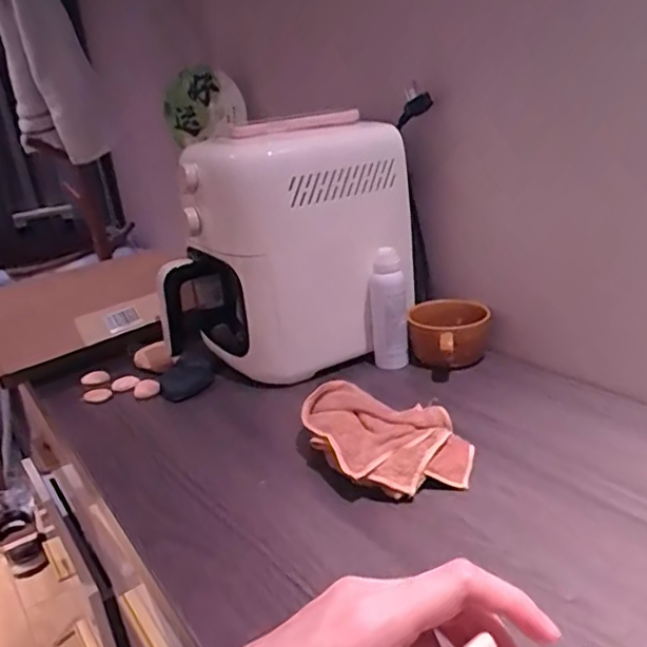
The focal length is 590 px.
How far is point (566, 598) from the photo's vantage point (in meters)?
0.405

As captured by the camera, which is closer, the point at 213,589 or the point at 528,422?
the point at 213,589

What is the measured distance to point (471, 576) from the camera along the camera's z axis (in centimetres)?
23.0

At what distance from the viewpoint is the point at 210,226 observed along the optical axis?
2.322ft

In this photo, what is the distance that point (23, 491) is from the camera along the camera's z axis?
1601 millimetres

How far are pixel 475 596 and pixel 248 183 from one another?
0.512m

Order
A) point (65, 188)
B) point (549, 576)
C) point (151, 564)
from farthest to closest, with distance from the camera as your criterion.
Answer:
point (65, 188) → point (151, 564) → point (549, 576)

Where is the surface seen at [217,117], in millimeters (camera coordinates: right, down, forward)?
(-185, -361, 1026)

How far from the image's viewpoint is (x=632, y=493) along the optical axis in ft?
1.656

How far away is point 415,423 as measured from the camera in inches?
22.68

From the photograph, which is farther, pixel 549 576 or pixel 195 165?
pixel 195 165

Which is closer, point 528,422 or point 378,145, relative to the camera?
point 528,422

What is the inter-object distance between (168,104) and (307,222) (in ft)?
1.704

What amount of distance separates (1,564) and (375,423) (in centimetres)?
135.2

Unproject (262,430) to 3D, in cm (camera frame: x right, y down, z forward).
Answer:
(-6.6, 11.7, 64.0)

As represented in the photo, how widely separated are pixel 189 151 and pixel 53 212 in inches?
43.30

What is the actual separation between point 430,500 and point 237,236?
0.363 metres

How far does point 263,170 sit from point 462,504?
39.7cm

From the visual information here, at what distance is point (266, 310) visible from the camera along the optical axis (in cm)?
71.4

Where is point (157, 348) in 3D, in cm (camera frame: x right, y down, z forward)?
(-23.7, 3.5, 83.7)

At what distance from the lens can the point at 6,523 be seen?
1505 mm

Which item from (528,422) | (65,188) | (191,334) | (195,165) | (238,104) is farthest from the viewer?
(65,188)

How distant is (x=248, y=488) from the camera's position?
549 mm
